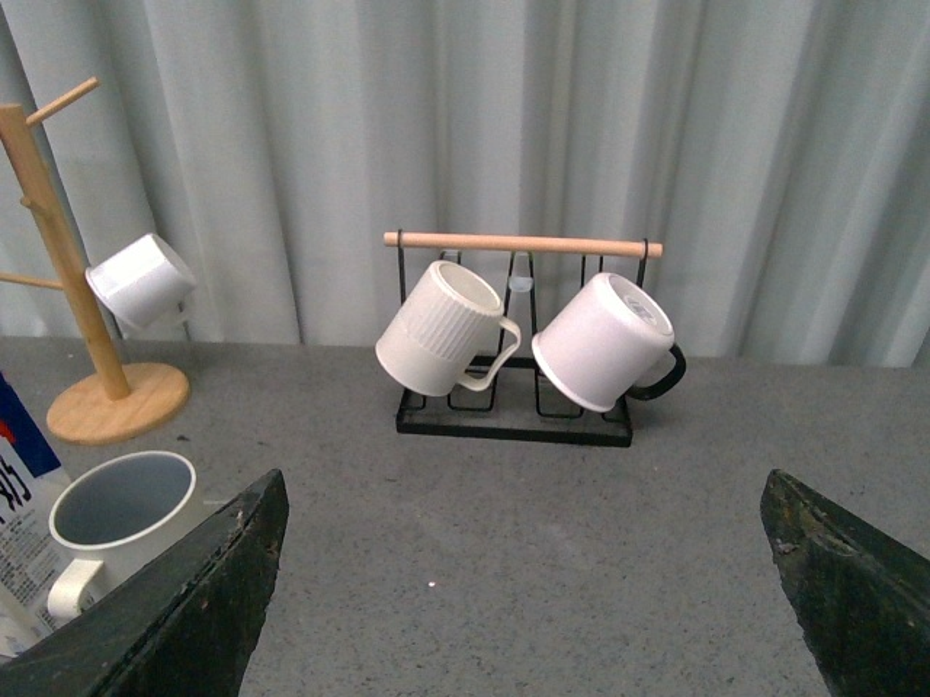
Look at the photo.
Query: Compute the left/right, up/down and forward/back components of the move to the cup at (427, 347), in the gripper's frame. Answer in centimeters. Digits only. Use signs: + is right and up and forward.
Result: -4.2, -17.1, 35.3
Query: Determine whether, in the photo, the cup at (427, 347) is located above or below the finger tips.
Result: above
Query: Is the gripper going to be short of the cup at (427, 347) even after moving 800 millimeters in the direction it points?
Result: no
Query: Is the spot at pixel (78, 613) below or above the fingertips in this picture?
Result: below
